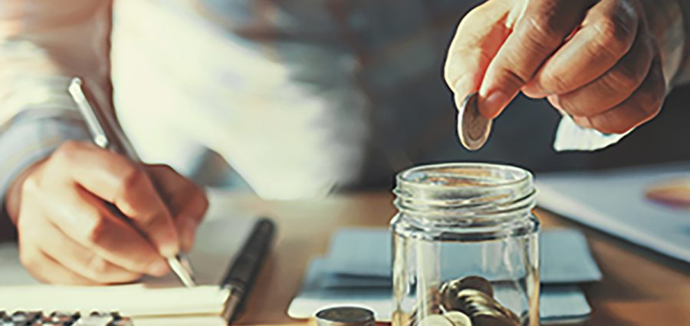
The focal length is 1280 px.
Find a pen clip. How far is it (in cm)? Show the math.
Location: (88, 113)
Endpoints: (72, 78), (105, 147)
Size in the image = sqrt((105 - 72)^2 + (147 - 78)^2) = 76 px
Real size: about 4.0 cm
Depth = focal length * real size / size in the image = 1280 * 4.0 / 76 = 67.4 cm
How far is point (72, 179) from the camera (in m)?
0.668
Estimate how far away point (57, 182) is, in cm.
67.1
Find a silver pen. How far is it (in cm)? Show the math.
Location: (123, 146)
Endpoints: (73, 79), (193, 284)
Size in the image = sqrt((193 - 73)^2 + (284 - 79)^2) = 238 px
Real size: about 12.5 cm
Depth = focal length * real size / size in the image = 1280 * 12.5 / 238 = 67.2 cm
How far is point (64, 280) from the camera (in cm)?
65.7
